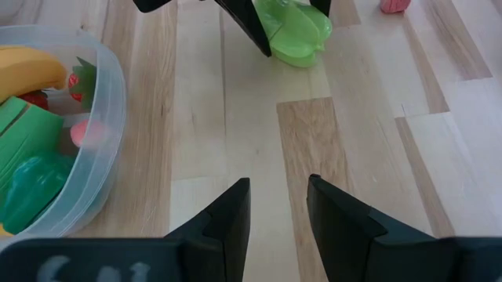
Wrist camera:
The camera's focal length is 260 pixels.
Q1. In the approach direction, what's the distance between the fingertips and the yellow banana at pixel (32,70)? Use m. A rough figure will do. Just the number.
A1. 0.09

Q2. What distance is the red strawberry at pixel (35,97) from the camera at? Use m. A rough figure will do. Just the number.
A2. 0.20

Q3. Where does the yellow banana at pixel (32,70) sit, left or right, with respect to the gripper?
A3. left

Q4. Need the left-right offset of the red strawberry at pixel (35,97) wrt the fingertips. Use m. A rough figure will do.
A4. left: 0.18

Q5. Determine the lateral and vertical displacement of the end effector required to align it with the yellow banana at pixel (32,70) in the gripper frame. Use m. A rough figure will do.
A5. left: 0.17 and up: 0.04

